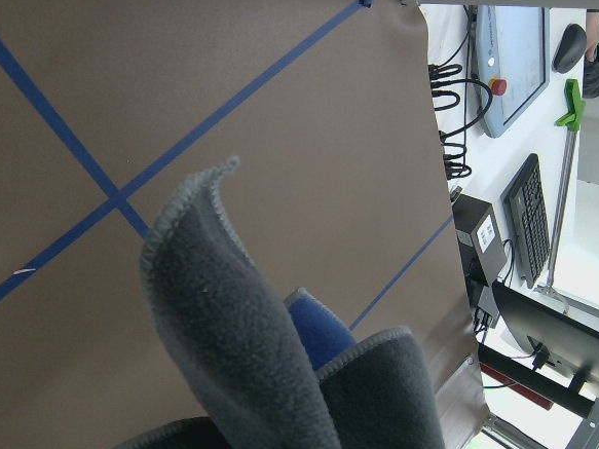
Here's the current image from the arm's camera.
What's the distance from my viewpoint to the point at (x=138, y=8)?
35.3 cm
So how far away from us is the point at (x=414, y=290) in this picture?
79.0 cm
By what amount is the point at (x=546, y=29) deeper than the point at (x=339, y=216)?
34.1 cm
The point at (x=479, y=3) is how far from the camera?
46.8 cm
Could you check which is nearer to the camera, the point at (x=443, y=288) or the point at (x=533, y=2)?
the point at (x=533, y=2)
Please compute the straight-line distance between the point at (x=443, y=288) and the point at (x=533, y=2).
53.2 cm
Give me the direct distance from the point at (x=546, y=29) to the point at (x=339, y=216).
66.1 cm
